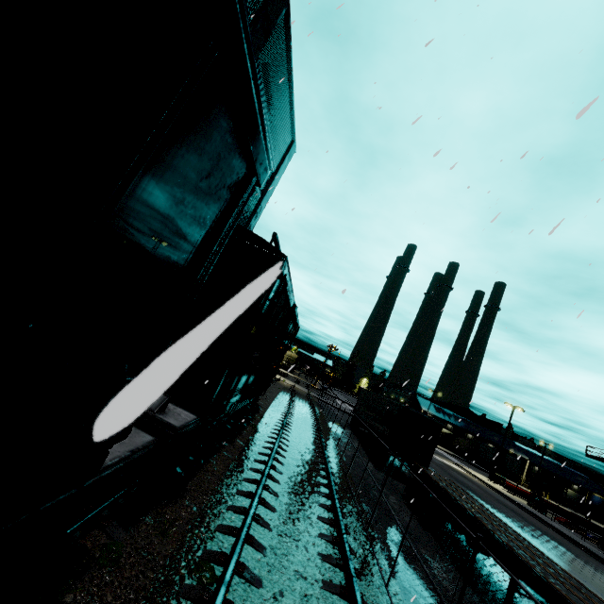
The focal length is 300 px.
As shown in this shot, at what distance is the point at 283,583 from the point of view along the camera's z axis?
15.5ft

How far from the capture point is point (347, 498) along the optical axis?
9.55 m

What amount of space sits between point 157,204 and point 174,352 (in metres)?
1.96

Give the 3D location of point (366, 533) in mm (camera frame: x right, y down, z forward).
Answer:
(1680, 6021, 7848)

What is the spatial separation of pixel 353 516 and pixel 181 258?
901 centimetres

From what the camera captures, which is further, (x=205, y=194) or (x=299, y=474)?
(x=299, y=474)

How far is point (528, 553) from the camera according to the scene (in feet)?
27.3

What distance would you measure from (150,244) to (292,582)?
571 centimetres

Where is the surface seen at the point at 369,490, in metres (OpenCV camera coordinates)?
(2.74, 7.64, 12.25)

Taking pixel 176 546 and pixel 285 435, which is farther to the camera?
pixel 285 435

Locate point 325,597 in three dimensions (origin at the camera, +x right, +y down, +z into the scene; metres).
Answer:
(0.37, 4.76, 4.86)

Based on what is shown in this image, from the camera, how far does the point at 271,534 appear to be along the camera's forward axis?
582cm

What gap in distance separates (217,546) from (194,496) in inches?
52.9

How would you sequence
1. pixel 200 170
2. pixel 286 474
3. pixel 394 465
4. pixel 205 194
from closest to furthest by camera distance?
1. pixel 200 170
2. pixel 205 194
3. pixel 286 474
4. pixel 394 465

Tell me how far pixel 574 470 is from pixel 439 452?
5584 centimetres

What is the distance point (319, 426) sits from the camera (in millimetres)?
18203

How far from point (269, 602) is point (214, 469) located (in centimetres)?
361

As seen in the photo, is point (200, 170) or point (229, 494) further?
point (229, 494)

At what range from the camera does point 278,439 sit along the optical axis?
1144 centimetres

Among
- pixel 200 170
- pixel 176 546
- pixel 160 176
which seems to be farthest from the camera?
pixel 176 546

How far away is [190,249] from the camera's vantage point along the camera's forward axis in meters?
2.58

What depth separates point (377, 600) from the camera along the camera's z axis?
5375mm

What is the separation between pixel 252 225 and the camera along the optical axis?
17812 mm
